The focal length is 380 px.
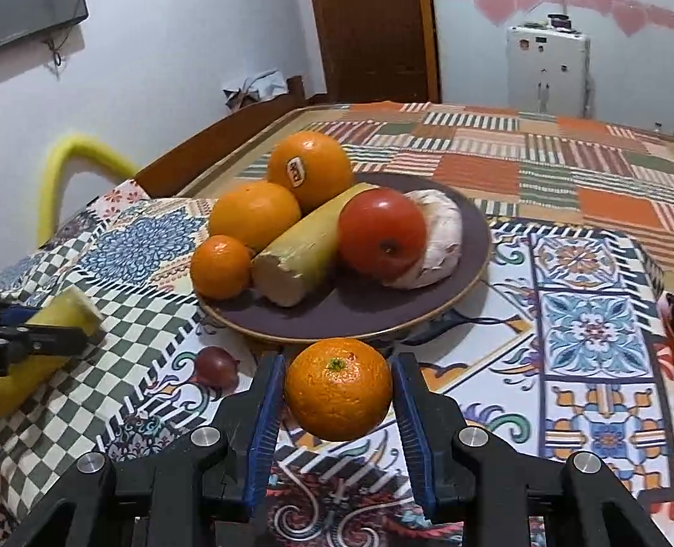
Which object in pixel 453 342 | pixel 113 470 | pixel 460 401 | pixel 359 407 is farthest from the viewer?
pixel 453 342

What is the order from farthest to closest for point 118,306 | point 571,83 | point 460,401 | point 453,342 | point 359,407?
point 571,83
point 118,306
point 453,342
point 460,401
point 359,407

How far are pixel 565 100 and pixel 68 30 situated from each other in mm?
2013

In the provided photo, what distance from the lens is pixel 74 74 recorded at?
103.4 cm

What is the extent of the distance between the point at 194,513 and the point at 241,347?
16.3 centimetres

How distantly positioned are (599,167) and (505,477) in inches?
37.06

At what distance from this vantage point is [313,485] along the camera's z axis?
0.14 m

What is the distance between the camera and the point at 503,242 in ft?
0.86

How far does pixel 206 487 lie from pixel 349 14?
9.620 ft

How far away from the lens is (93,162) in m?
1.21

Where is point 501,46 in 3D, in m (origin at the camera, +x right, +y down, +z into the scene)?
(0.859, -1.177, 1.622)

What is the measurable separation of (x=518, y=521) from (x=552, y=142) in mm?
1056

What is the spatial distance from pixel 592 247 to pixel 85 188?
1514 millimetres

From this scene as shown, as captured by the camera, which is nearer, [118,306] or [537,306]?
[537,306]

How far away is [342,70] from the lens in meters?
2.62

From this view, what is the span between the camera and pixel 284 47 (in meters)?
2.31

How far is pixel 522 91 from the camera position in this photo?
1.44 metres

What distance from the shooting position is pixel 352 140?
100.7 centimetres

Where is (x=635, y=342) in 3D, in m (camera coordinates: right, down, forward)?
(0.168, 0.039, 0.167)

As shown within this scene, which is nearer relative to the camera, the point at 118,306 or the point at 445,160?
the point at 118,306

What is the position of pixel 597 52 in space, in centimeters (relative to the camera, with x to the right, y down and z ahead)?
(133.0, -112.3, 138.5)

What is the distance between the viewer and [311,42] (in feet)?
8.33

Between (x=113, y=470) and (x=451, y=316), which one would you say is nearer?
(x=113, y=470)
